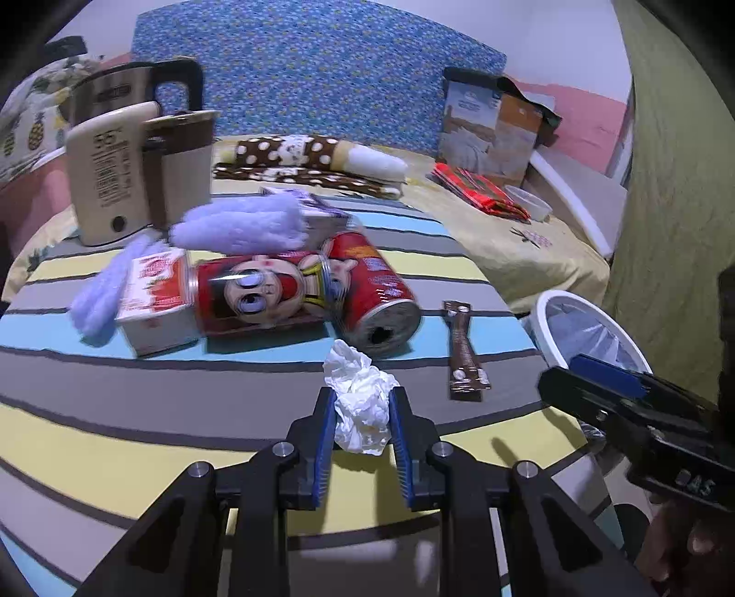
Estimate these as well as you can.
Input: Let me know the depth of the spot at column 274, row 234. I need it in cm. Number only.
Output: 16.3
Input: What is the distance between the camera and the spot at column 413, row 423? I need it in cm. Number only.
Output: 9.2
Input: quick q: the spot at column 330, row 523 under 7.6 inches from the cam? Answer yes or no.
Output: yes
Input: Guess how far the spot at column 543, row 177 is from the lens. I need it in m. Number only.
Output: 1.022
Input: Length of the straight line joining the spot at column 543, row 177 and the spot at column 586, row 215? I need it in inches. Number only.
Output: 12.1
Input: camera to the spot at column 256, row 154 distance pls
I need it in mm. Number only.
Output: 584
